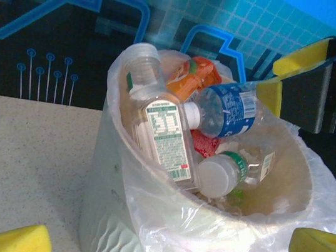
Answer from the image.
the green-and-white-labelled bottle at (165, 135) fingertip range - 135 millimetres.
L/R offset from the jaws to the blue-labelled bottle at (231, 110) - Right by 67 millimetres.
the blue-labelled bottle at (231, 110) forward distance from tips along the tool axis - 190 millimetres.
